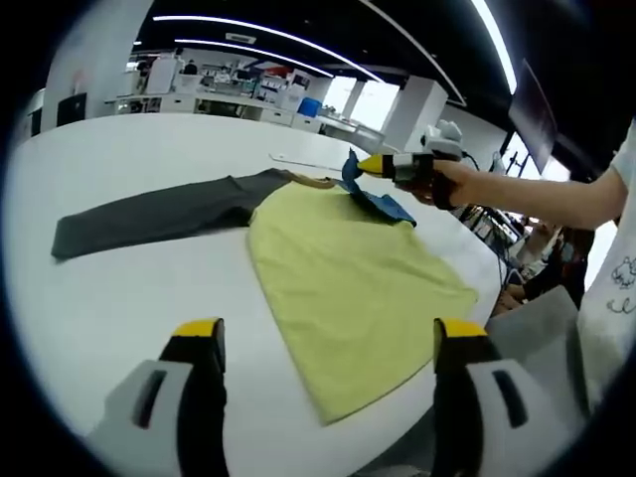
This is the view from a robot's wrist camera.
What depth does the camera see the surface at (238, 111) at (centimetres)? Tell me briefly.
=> Roughly 264.3cm.
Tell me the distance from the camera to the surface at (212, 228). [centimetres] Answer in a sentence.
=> That's 23.7cm.
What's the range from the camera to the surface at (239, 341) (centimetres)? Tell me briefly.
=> About 14.4cm.
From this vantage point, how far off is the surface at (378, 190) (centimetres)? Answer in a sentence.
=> That's 61.3cm.
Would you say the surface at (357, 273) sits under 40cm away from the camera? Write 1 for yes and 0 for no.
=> 1
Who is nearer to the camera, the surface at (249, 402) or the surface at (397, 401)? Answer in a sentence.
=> The surface at (249, 402) is closest.
